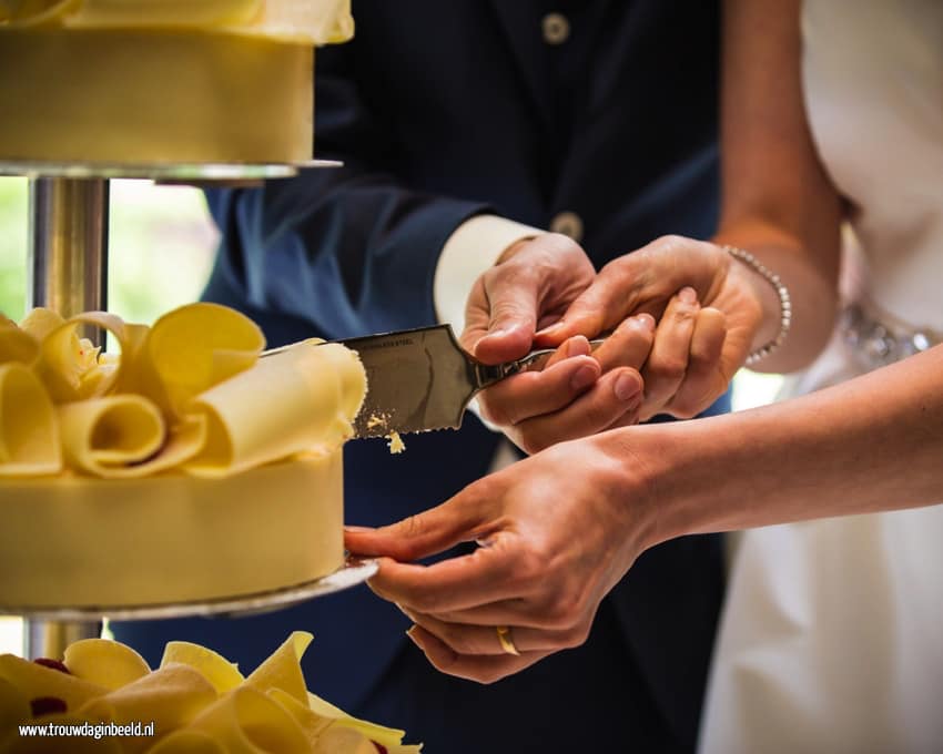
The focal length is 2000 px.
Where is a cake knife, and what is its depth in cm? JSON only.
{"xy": [425, 378], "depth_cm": 79.2}
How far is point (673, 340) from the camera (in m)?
0.927
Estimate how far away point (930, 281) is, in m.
1.080
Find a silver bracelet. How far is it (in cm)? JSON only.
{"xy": [781, 302], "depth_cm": 105.1}
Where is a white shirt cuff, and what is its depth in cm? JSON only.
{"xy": [470, 262], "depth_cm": 99.5}
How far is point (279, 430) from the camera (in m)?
0.675
